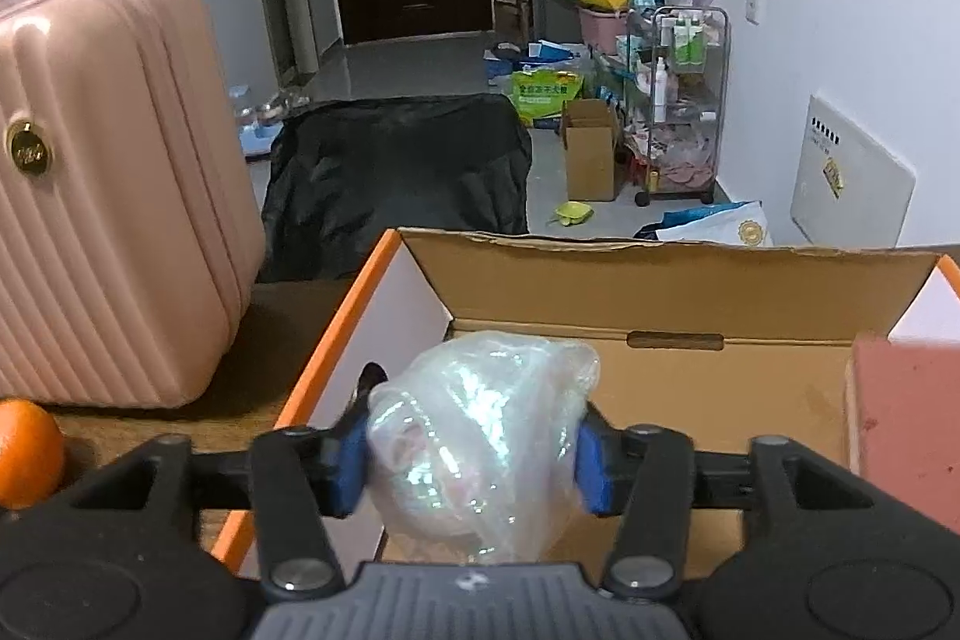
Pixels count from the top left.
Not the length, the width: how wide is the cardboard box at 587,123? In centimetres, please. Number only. 16.7
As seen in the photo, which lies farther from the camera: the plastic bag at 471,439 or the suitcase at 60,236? suitcase
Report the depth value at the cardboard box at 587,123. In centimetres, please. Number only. 189.8
